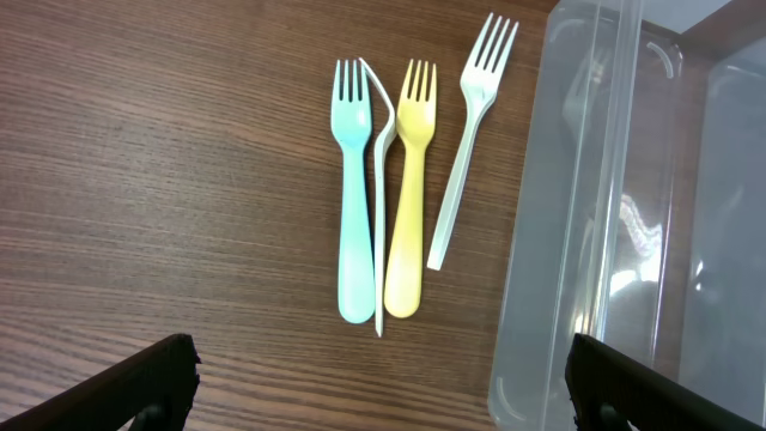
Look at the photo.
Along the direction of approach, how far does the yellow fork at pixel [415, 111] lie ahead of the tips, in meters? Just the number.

0.182

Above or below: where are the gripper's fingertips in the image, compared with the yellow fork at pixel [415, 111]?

Below.

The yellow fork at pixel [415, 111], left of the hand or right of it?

right

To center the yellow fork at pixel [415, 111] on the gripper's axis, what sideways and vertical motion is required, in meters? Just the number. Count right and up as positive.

[0.021, 0.023]

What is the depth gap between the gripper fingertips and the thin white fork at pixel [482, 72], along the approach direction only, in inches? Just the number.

8.1

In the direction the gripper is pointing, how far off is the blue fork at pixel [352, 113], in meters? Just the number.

0.173

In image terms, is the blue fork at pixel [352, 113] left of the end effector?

Yes.

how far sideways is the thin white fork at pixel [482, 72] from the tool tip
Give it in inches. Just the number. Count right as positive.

2.7

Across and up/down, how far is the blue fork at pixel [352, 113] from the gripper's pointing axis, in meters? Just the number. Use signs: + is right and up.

[-0.019, 0.024]

